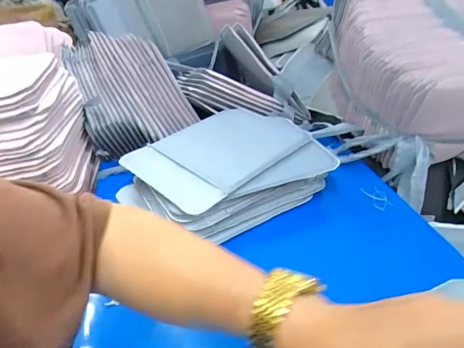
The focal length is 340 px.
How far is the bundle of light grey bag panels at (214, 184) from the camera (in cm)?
65.1
